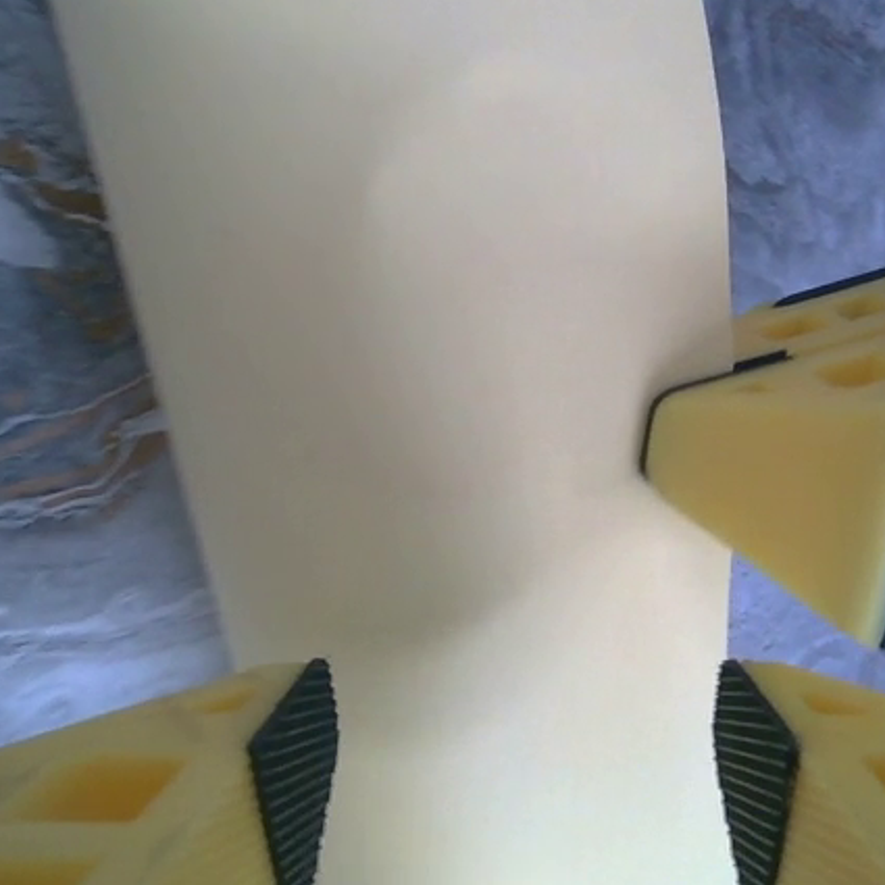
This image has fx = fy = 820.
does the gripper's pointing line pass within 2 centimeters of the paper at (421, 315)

No.

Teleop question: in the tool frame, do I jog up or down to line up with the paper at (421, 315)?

Shift up.

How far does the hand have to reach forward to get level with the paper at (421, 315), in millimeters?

Still 34 millimeters.

